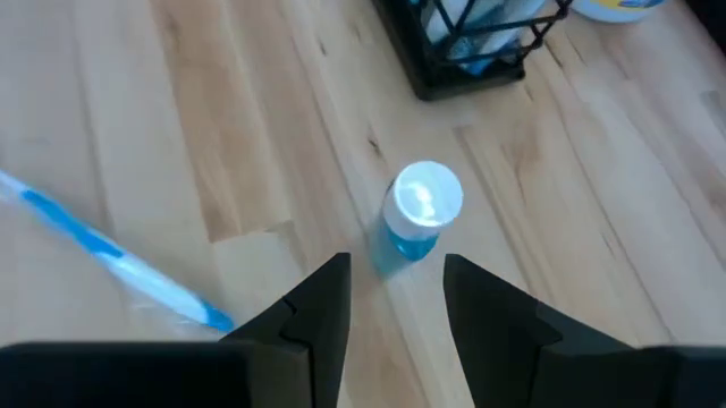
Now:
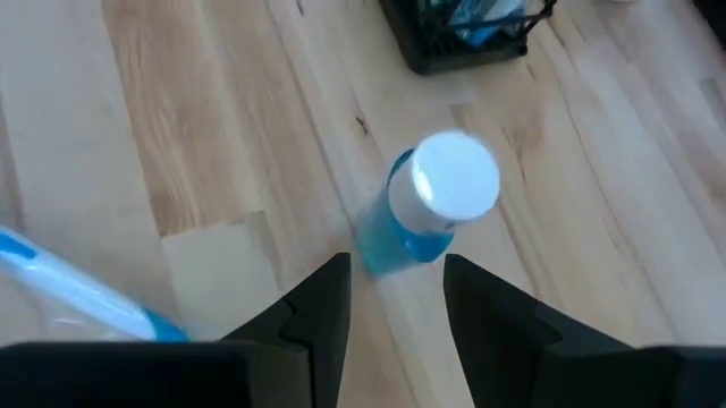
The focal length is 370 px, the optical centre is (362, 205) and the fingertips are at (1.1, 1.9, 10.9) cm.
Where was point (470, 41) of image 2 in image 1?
[469, 71]
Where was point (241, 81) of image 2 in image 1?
[273, 115]
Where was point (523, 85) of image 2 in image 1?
[521, 106]
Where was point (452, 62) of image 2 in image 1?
[453, 90]
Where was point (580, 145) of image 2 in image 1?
[576, 159]
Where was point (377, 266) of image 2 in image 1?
[384, 267]
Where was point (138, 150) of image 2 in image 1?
[195, 176]
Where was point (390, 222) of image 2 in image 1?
[386, 229]
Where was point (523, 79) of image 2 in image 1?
[521, 101]
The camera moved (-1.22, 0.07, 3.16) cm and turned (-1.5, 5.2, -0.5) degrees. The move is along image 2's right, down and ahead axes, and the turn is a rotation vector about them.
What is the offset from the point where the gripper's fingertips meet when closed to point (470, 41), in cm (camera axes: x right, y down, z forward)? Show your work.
Same point in image 1: (469, 71)
Lens distortion: small
Corrected for the turn = (469, 71) rotated by (1.5, -5.2, 0.5) degrees = (435, 64)
Shift in x = 435 − 470 = -35 px
Pixels from centre = 435 − 362 = 73 px
Depth = (focal length × move right − pixels from centre × move ahead) / shift = (370 × (-1.22) − 73 × 3.16) / (-35) = (-451.4 − 230.68) / (-35) = -682.08 / (-35) = 19.5 cm
Right of the camera = (x − centre x) × depth / focal length = (470 − 362) × 19.5 / 370 = 5.7 cm
Down from the camera = (y − centre y) × depth / focal length = (41 − 205) × 19.5 / 370 = -8.6 cm
Offset = (right, down, depth) − fingertips = (5.7, -8.6, 19.5) − (1.1, 1.9, 10.9) = (4.6, -10.5, 8.6) cm
Between the fingers? no
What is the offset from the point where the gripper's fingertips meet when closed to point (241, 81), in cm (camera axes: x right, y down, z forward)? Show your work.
Same point in image 1: (273, 115)
Lens distortion: small
Corrected for the turn = (273, 115) rotated by (1.5, -5.2, 0.5) degrees = (237, 101)
Shift in y = 101 − 81 = 20 px
Pixels from centre = 101 − 205 = -104 px
Depth = (focal length × move down − pixels from centre × move ahead) / shift = (370 × 0.07 − (-104) × 3.16) / 20 = (25.9 − (-328.64)) / 20 = 354.54 / 20 = 17.7 cm
Right of the camera = (x − centre x) × depth / focal length = (241 − 362) × 17.7 / 370 = -5.8 cm
Down from the camera = (y − centre y) × depth / focal length = (81 − 205) × 17.7 / 370 = -5.9 cm
Offset = (right, down, depth) − fingertips = (-5.8, -5.9, 17.7) − (1.1, 1.9, 10.9) = (-6.9, -7.8, 6.8) cm
Between the fingers? no
